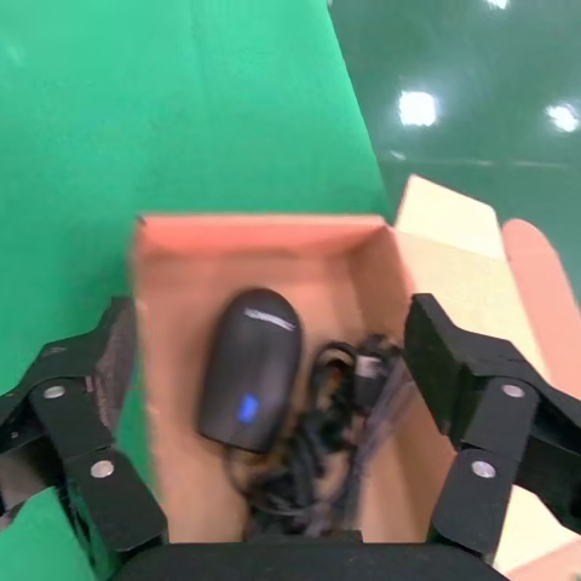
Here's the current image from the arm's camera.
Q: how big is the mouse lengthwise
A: 0.096 metres
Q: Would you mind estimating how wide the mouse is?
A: 0.052 metres
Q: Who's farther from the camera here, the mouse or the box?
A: The box
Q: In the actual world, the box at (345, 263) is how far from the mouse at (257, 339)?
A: 0.108 metres
